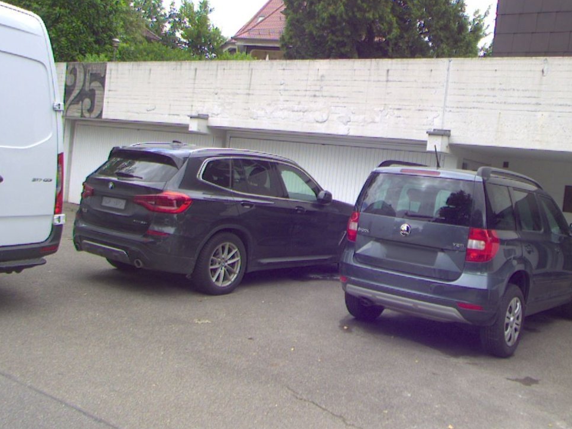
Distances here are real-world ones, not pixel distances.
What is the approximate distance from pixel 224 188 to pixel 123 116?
796 centimetres

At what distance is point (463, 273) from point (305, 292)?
2.89m

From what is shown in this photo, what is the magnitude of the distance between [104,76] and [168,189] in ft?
29.9

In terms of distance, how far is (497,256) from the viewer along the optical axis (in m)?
4.85

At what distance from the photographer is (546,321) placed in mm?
6875

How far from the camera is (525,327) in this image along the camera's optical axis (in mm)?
5418

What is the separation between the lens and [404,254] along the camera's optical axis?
5.29m

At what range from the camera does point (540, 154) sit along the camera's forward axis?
871 cm

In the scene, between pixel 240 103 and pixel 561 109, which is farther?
pixel 240 103

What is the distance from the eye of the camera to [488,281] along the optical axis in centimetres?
481

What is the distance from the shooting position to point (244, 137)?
12.5 metres

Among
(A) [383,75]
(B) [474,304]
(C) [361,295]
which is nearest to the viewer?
(B) [474,304]

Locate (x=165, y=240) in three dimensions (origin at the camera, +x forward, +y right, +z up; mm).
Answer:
(6281, -1231, -254)

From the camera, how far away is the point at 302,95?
35.6 feet

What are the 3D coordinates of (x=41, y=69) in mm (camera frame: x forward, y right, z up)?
(5596, -2199, 1271)

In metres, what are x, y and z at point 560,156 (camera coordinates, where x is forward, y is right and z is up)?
(8.61, 4.26, 0.87)

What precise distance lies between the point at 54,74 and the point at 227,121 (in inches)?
251

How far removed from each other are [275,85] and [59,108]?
597 centimetres

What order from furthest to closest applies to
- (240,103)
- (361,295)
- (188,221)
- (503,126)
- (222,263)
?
(240,103) → (503,126) → (222,263) → (188,221) → (361,295)

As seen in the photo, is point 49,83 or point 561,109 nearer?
point 49,83

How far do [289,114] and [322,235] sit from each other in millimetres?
3544

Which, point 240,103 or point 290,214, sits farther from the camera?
point 240,103

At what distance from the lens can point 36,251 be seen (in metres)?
5.63
